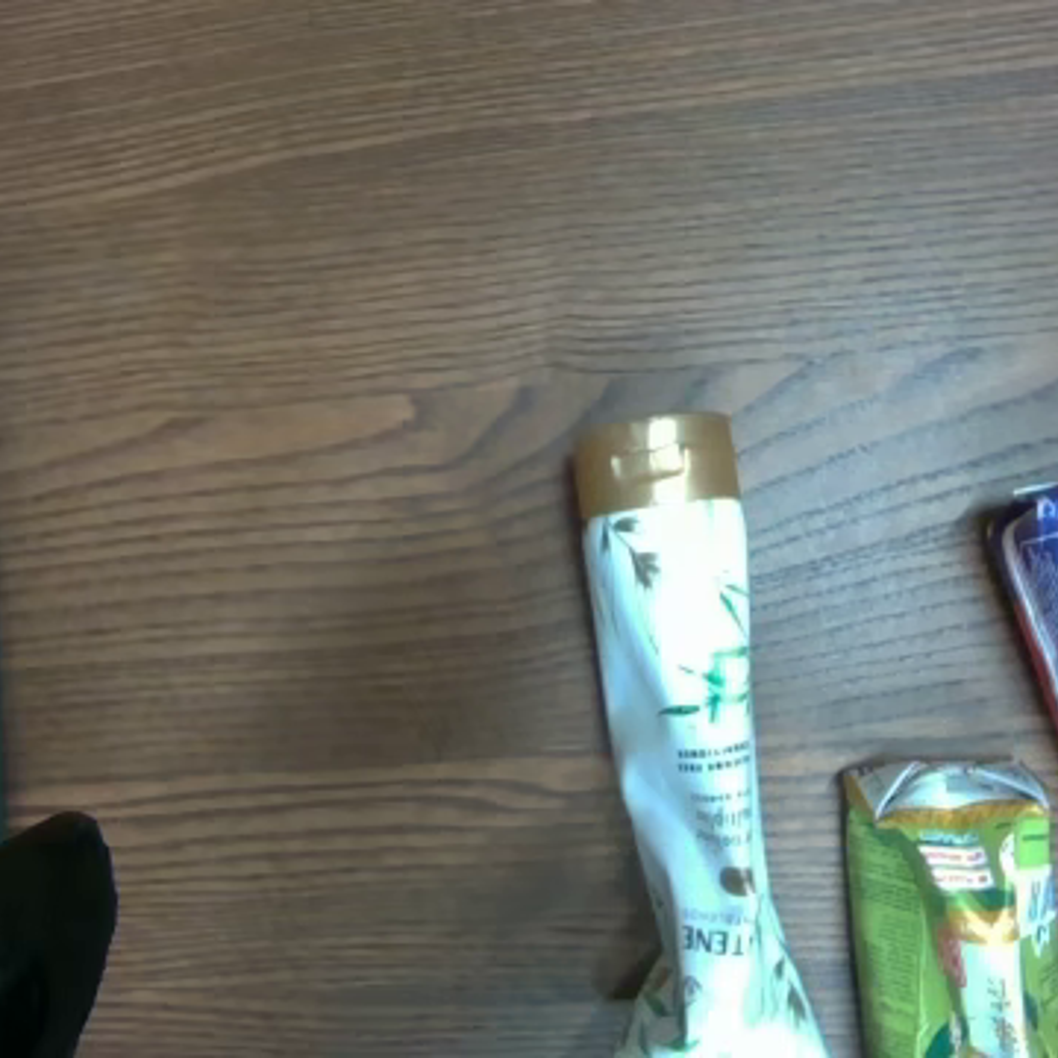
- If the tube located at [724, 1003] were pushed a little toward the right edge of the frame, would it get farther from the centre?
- Yes.
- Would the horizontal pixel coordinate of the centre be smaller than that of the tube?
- Yes.
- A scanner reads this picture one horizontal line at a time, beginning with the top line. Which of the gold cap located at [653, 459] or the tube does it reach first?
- The gold cap.
